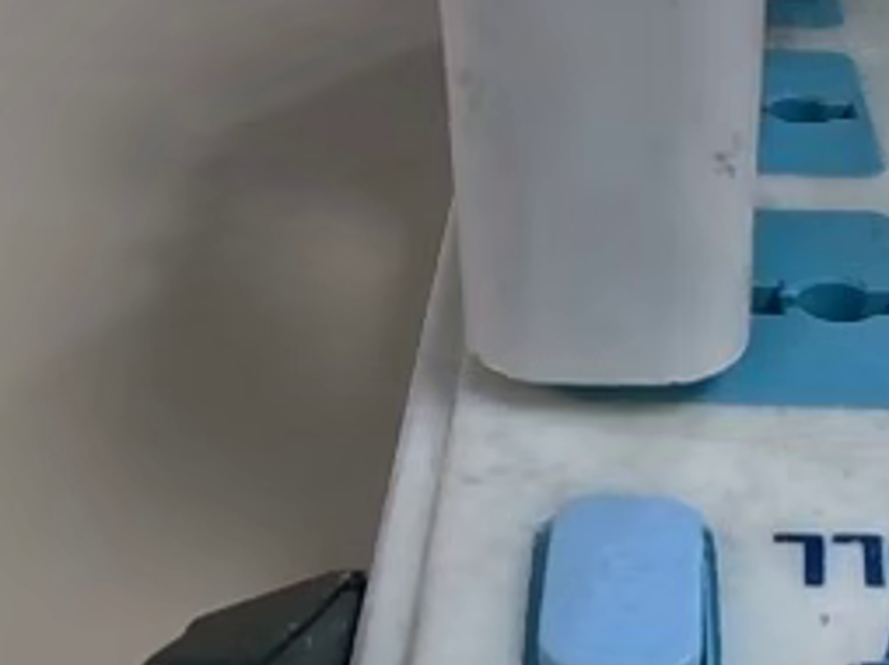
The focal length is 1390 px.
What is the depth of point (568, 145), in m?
0.097
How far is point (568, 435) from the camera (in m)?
0.112
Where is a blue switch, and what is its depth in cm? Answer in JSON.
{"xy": [624, 652], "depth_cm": 9.0}
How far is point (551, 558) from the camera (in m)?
0.096
